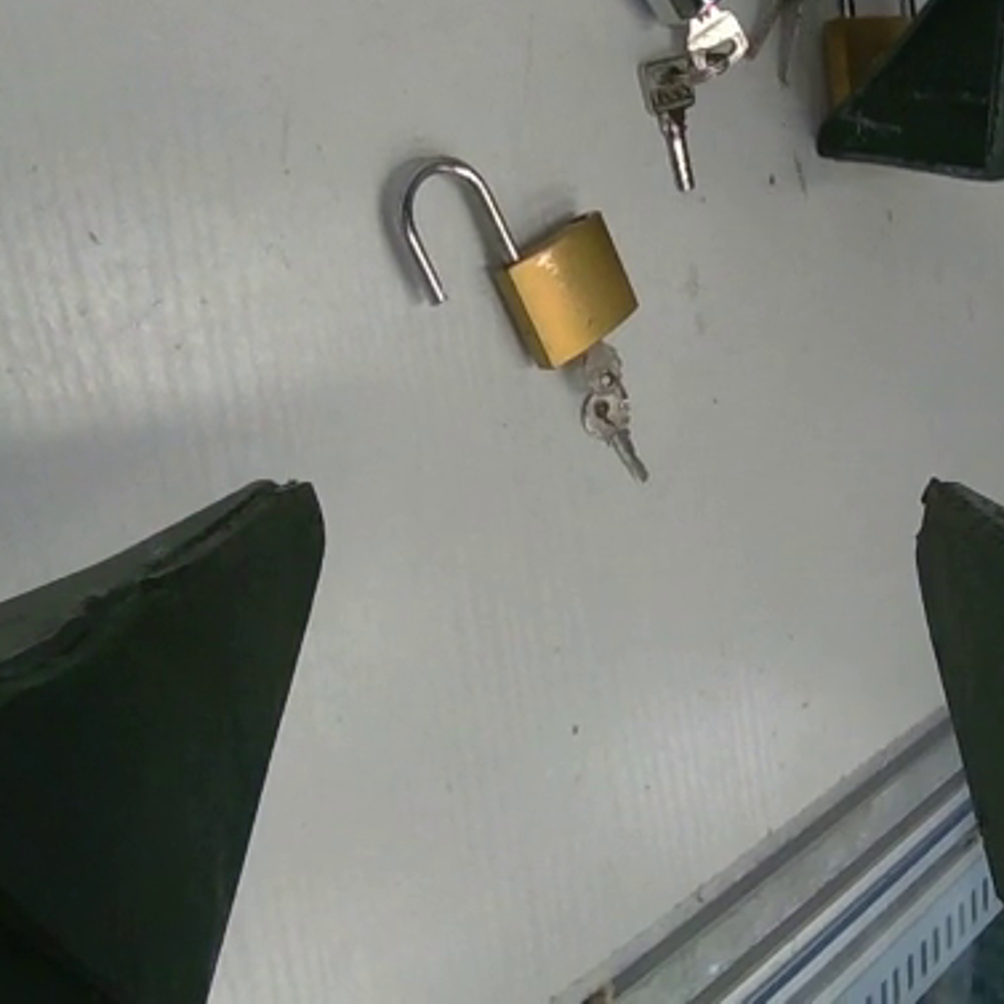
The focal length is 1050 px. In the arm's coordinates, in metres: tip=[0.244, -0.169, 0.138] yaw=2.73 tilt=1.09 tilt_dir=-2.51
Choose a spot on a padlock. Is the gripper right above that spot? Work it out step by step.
Padlock: pixel (565, 286)
Where the gripper would land: (248, 450)
Gap right in the image ≈ 0.083 m
Gap up in the image ≈ 0.040 m
Image right, in the arm's axes = (cos(yaw), sin(yaw)) = (cos(2.73), sin(2.73)) = (-0.916, 0.400)
Image up, in the arm's axes = (-sin(yaw), cos(yaw)) = (-0.400, -0.916)
Move = gap right · image right + gap up · image up = 0.083 · (-0.916, 0.400) + 0.040 · (-0.400, -0.916) = (-0.092, -0.003) m
Goal = tip + move = (0.244, -0.169) + (-0.092, -0.003) = (0.152, -0.172) m
Length of the move = √((-0.092)² + (-0.003)²) = 0.092 m
Lined up (within 0.02 m)? 0.092 ≥ 0.02, so no
